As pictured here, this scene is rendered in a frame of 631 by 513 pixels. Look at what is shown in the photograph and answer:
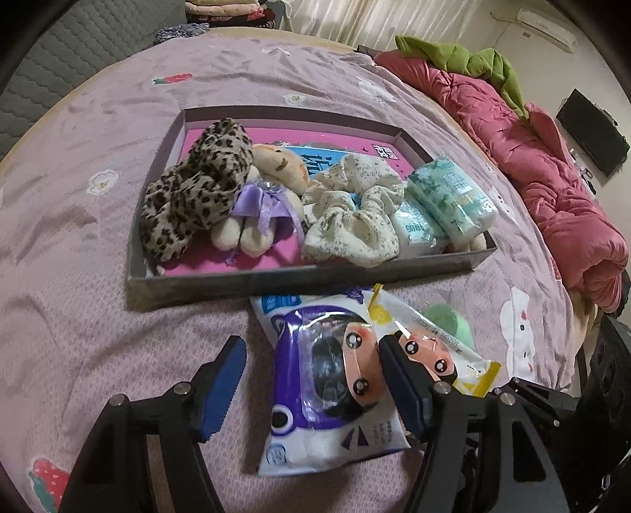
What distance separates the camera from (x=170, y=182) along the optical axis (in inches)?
4.95

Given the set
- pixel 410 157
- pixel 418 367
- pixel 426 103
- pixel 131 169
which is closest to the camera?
pixel 418 367

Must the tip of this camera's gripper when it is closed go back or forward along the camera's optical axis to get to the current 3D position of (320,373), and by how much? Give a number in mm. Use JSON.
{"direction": "back", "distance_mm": 26}

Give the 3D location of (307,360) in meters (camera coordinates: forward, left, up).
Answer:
(0.107, 0.003, -0.038)

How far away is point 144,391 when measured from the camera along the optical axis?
0.100 metres

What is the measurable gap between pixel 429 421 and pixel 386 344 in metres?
0.045

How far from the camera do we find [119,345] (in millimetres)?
102

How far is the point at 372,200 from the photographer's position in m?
0.155

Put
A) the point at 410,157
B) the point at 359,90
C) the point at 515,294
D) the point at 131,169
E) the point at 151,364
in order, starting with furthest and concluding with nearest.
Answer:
the point at 359,90
the point at 410,157
the point at 515,294
the point at 131,169
the point at 151,364

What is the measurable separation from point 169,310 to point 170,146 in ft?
0.525

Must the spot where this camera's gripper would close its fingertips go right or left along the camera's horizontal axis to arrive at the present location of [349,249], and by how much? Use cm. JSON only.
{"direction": "right", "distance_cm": 1.8}

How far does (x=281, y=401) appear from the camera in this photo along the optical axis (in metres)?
0.098

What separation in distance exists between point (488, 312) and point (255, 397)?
0.752 ft

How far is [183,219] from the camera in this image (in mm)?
122

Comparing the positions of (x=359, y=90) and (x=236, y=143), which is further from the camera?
(x=359, y=90)

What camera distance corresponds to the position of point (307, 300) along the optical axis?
0.130m

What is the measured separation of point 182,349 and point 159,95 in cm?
38.0

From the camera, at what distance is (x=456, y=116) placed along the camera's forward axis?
0.630m

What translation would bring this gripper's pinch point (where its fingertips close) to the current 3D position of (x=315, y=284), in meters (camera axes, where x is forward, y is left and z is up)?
(0.012, -0.002, 0.030)

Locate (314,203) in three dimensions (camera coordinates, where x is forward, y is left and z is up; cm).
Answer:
(18.3, -0.1, 5.7)

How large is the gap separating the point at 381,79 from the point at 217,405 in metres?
0.778

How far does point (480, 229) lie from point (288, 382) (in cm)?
18.5

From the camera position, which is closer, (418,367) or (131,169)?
(418,367)

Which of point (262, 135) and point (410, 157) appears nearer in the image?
point (262, 135)

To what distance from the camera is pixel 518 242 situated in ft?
1.000

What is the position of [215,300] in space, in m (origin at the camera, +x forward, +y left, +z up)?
(0.130, 0.056, -0.014)

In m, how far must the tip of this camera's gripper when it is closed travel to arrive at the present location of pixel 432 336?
0.077
